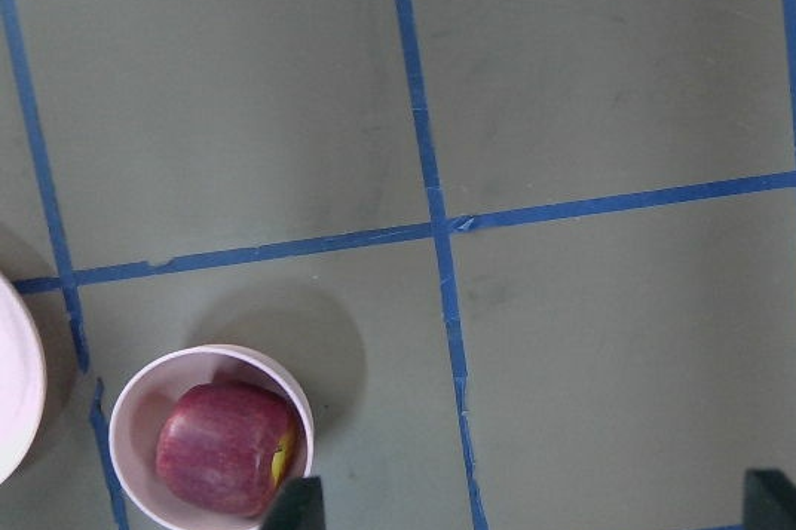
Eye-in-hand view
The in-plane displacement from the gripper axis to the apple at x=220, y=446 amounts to 15.9 centimeters to the left and 8.1 centimeters down.
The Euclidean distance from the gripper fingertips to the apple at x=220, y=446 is 28.3 centimeters.
